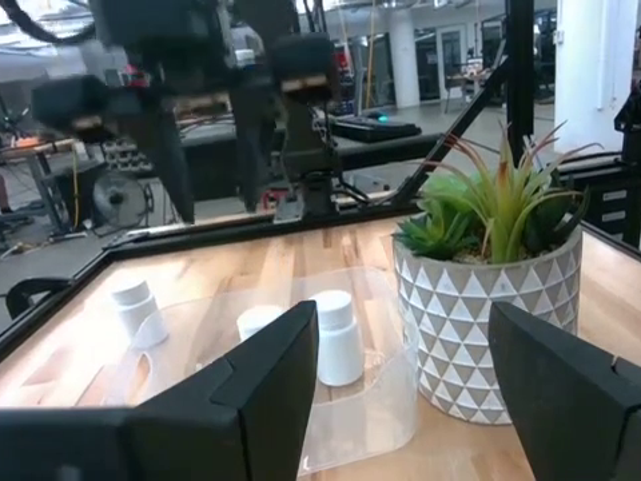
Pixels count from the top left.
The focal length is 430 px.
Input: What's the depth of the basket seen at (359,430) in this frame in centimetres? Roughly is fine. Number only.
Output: 30
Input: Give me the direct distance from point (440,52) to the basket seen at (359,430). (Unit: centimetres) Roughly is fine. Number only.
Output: 407
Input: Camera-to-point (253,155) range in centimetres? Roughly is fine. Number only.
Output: 28
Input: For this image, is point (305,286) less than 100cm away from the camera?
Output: Yes
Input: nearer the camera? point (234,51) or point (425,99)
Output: point (234,51)
